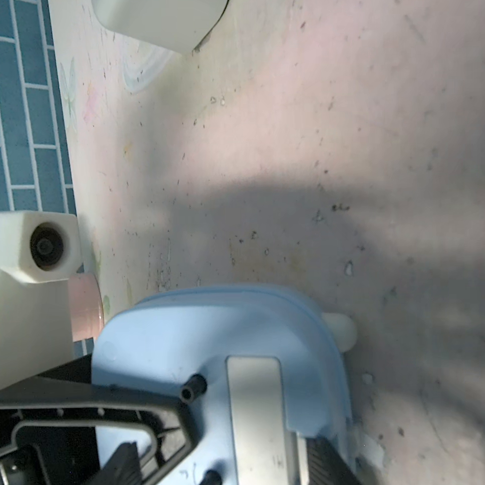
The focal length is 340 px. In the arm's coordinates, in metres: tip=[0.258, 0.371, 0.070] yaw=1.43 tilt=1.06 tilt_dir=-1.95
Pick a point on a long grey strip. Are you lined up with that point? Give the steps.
Long grey strip: at (258, 445)
Where the gripper would land if lowered straight down: (233, 447)
Error right in the image ≈ 0.005 m
Error up in the image ≈ 0.002 m
Image right, in the arm's axes = (cos(yaw), sin(yaw)) = (cos(1.43), sin(1.43)) = (0.140, 0.990)
Image up, in the arm's axes = (-sin(yaw), cos(yaw)) = (-0.990, 0.140)
Move = error right × image right + error up × image up = 0.005 × (0.140, 0.990) + 0.002 × (-0.990, 0.140) = (-0.001, 0.005) m
New position = tip + move = (0.258, 0.371) + (-0.001, 0.005) = (0.257, 0.376) m
Distance to move = √((-0.001)² + 0.005²) = 0.005 m
Lined up (within 0.02 m)? 0.005 < 0.02, so yes
